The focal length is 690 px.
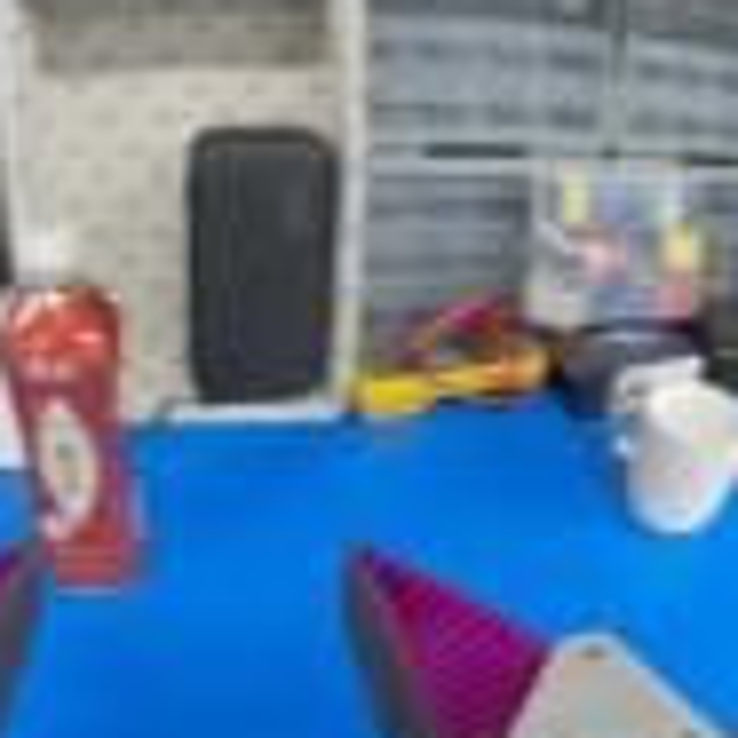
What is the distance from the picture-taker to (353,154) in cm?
46.6

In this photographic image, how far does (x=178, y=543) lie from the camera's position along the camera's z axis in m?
0.43

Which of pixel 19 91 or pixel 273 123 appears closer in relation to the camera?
pixel 19 91

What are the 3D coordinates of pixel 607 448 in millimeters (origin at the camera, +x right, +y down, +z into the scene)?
(203, 69, 555)

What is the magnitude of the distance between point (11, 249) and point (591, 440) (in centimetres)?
49.7

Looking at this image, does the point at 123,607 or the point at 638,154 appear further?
the point at 638,154

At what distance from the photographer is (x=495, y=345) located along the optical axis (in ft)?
1.97

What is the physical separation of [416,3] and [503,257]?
24.5 centimetres

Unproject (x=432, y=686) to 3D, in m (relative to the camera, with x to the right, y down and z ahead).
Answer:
(0.013, 0.050, 0.102)

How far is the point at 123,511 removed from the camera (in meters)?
0.36

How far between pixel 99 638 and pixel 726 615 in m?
0.39

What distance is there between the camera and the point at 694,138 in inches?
24.82

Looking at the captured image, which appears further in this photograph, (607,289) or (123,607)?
(607,289)

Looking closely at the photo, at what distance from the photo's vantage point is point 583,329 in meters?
0.62

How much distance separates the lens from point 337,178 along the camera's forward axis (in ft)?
1.58

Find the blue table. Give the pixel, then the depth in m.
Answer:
(249,591), 0.403 m

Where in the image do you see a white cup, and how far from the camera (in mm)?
[694, 448], 411 mm

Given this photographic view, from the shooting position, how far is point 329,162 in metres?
0.47

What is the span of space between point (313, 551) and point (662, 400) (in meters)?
0.27

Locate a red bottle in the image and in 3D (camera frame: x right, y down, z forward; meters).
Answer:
(67, 424), at (-0.145, 0.030, 0.315)
